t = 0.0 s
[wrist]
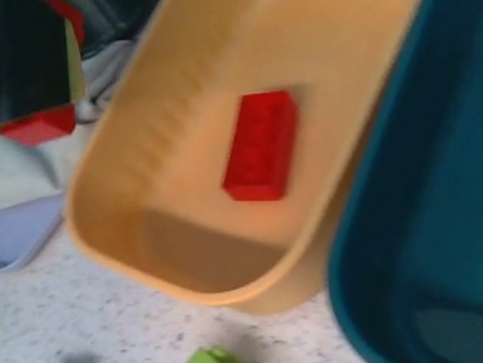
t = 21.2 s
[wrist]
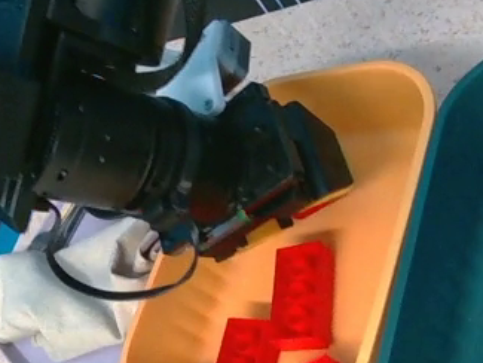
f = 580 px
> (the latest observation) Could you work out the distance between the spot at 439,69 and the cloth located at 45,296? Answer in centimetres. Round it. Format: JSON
{"estimate_cm": 35}
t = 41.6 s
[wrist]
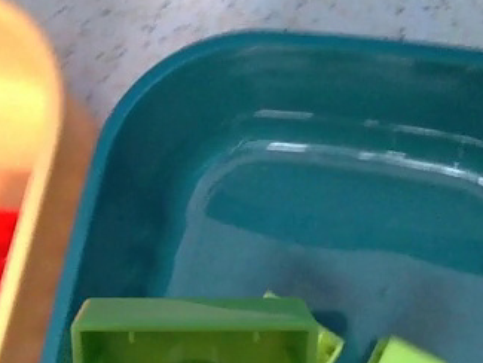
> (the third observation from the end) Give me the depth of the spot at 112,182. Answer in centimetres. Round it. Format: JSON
{"estimate_cm": 36}
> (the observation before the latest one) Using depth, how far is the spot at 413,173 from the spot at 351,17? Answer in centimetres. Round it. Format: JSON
{"estimate_cm": 24}
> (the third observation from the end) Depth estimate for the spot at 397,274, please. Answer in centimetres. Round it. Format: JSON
{"estimate_cm": 30}
